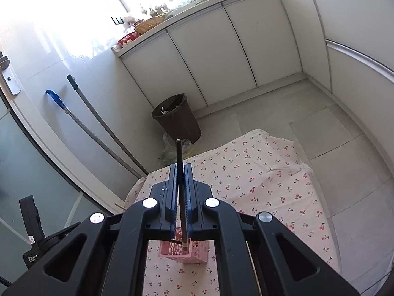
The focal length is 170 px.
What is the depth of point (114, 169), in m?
0.77
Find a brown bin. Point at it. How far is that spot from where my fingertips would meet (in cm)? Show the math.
Where the fingertips would meet: at (182, 174), depth ≈ 12.9 cm
Brown bin: at (177, 119), depth ≈ 104.1 cm
Forward = object depth − fingertip depth = 104.1 − 12.9 = 91.2 cm
Right of the fingertips ≈ -2.3 cm
Down from the fingertips ≈ -8.6 cm
Total distance = √(forward² + right² + down²) = √(91.2² + (-2.3)² + (-8.6)²) = 91.6 cm
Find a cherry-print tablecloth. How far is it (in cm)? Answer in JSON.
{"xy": [261, 180], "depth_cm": 40.3}
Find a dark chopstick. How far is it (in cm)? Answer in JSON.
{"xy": [180, 166], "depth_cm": 11.8}
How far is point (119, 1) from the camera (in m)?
1.38
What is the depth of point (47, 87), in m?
0.55
